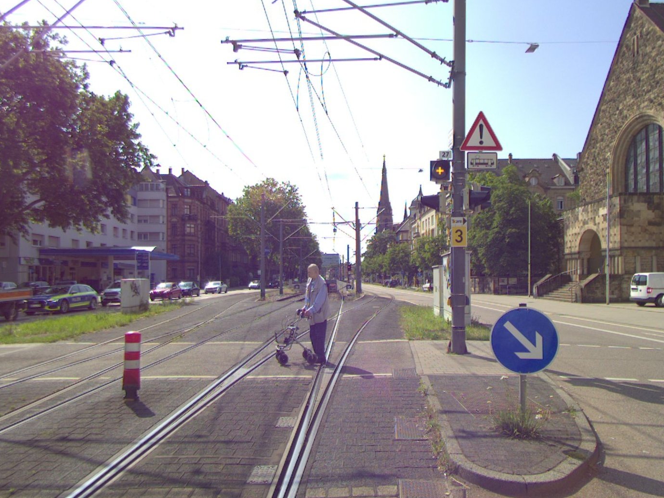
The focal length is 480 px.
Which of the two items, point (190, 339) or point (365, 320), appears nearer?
point (190, 339)

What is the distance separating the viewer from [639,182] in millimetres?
35220

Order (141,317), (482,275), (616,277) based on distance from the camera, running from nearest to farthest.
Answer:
(141,317)
(616,277)
(482,275)

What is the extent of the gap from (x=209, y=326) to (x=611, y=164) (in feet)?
119

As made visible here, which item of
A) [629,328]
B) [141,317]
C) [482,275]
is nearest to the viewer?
[629,328]

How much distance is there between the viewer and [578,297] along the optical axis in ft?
96.3

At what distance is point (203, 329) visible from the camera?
12.7 metres

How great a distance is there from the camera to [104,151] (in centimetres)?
3607

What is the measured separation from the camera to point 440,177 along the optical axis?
939 cm

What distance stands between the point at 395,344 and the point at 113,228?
74833 mm

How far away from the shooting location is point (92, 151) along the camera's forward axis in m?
33.1

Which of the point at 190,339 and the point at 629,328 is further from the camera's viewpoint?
the point at 629,328

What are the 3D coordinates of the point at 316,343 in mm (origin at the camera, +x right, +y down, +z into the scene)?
(-291, 1638, 8548)

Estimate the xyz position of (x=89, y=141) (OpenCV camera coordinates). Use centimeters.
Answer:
(-1702, -721, 3366)

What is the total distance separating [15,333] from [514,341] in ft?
39.4

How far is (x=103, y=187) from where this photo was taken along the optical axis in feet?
119

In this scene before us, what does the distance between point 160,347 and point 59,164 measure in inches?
1499

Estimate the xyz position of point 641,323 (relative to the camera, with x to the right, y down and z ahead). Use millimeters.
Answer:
(10281, 2383, 15665)

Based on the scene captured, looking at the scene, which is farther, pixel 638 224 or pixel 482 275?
pixel 482 275

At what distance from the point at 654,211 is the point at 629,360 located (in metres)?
27.8

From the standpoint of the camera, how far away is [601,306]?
22628mm

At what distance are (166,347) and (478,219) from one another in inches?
1707

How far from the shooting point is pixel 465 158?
362 inches
